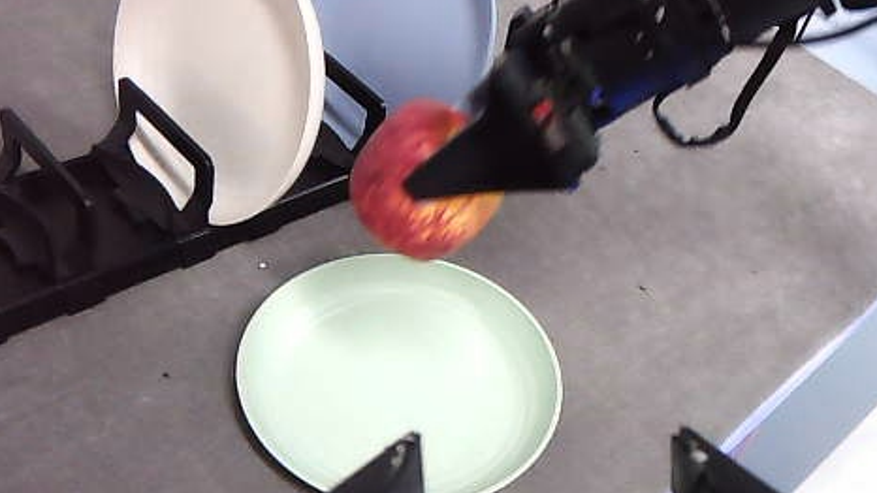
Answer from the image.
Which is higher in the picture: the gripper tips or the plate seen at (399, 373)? the plate seen at (399, 373)
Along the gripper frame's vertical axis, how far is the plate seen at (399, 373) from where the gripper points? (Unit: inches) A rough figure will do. 7 inches down
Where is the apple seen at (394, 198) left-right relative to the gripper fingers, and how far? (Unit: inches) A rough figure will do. 3 inches left
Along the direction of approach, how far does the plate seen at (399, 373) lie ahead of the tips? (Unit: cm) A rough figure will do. roughly 38 centimetres
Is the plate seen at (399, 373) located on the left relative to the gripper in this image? yes
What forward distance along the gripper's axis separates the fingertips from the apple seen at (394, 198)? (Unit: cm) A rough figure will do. roughly 31 centimetres
